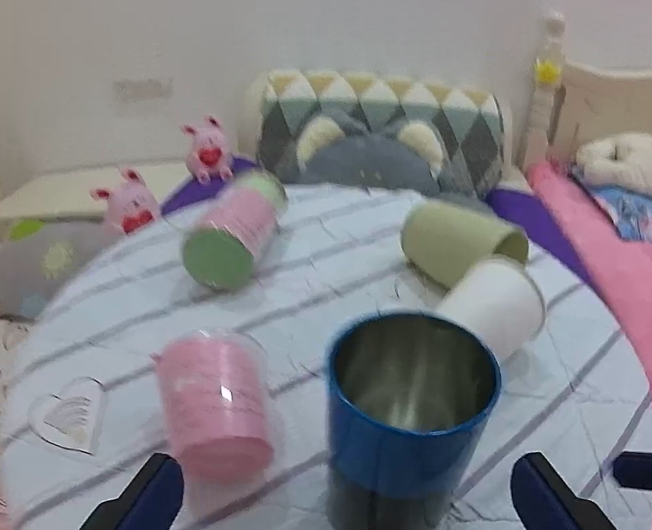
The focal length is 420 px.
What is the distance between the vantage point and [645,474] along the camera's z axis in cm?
13.3

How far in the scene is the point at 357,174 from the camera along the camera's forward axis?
3.236 feet

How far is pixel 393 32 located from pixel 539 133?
538 millimetres

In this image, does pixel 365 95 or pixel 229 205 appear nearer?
pixel 229 205

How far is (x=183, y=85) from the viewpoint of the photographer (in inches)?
51.08

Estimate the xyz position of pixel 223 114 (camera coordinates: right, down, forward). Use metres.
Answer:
(-0.350, -0.525, 1.343)

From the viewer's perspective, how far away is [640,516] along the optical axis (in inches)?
6.79

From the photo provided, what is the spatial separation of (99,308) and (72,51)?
148.0 centimetres

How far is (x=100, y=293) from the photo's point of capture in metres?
0.360

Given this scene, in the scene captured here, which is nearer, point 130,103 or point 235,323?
point 235,323

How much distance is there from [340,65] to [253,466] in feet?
4.087

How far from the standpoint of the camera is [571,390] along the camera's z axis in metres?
0.267

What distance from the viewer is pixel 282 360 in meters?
0.294

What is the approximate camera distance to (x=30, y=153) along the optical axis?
1.493 meters

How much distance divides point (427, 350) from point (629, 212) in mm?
1036

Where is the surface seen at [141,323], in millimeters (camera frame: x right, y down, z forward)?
(-155, 44, 323)

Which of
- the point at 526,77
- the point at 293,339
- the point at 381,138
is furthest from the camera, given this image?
the point at 526,77

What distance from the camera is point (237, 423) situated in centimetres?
18.8

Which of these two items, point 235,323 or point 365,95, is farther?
point 365,95

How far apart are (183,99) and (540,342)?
138.5 centimetres

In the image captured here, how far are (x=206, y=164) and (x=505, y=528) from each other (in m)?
0.967

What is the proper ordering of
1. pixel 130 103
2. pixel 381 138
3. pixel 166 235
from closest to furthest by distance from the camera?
pixel 166 235 < pixel 381 138 < pixel 130 103

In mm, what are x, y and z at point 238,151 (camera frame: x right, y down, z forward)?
(-255, -341, 1186)
